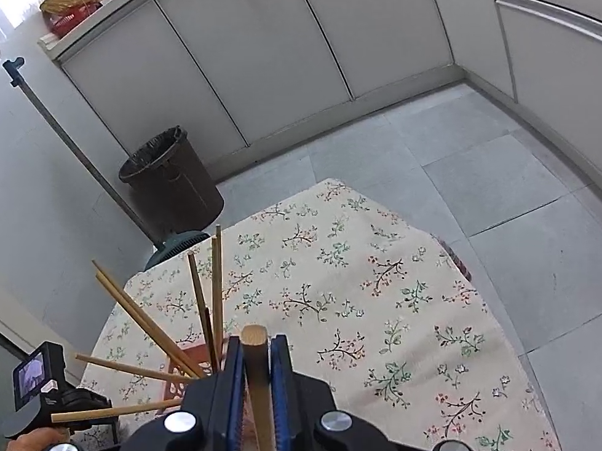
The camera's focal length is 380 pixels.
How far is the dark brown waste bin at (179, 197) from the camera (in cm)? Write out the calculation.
Actual span ≈ 24.1 cm
Edges: (141, 207), (204, 167)
Apparent span = √((204 − 141)² + (207 − 167)²) = 75 px
Distance = focal length × actual span / apparent span = 380 × 24.1 / 75 = 122.1 cm
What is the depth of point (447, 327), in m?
0.347
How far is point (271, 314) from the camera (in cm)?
47.9
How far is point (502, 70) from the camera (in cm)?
77.2
